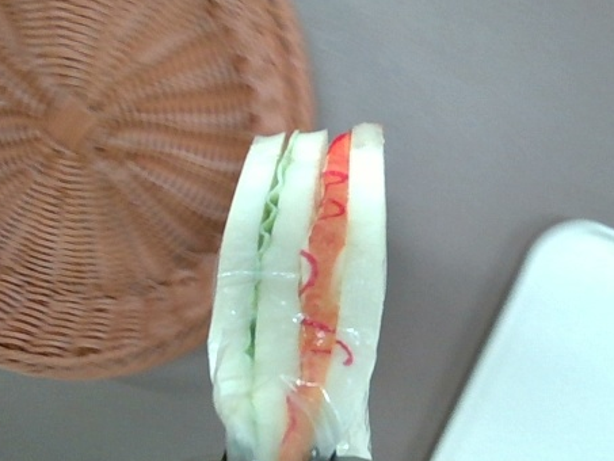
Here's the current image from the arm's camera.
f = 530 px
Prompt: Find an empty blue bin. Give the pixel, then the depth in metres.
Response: no empty blue bin visible

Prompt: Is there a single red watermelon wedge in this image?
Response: no

Prompt: What's the z-distance of the wedge from the camera? In metres, please.
Response: 0.146

Prompt: Which one is closer up, the surface at [293, 151] or the surface at [382, 44]?
Response: surface at [293, 151]

